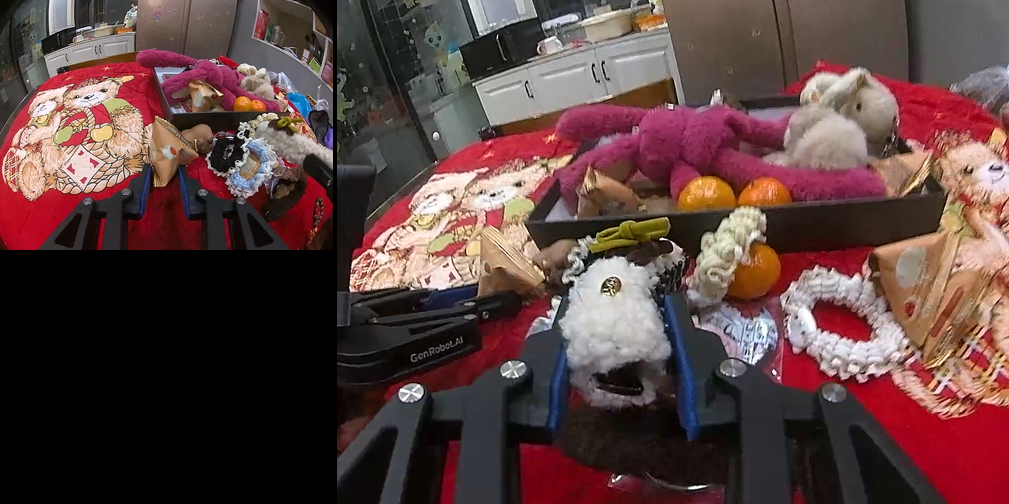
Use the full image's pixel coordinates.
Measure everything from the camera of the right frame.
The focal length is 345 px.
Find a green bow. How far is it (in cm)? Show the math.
Pixel: (632, 231)
Endpoints: (594, 240), (670, 224)
Size in pixels = sqrt((670 - 594)^2 + (240 - 224)^2) = 78 px
Real size ≈ 3.5 cm
Depth = focal length * real size / size in pixels = 345 * 3.5 / 78 = 15.5 cm
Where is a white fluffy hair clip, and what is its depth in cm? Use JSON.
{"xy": [616, 321], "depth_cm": 9.6}
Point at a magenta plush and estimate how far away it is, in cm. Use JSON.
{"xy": [688, 142], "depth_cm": 26.9}
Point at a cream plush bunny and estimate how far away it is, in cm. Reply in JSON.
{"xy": [840, 119], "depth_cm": 20.5}
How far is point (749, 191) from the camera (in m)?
0.218
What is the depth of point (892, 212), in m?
0.170
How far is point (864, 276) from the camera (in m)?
0.173
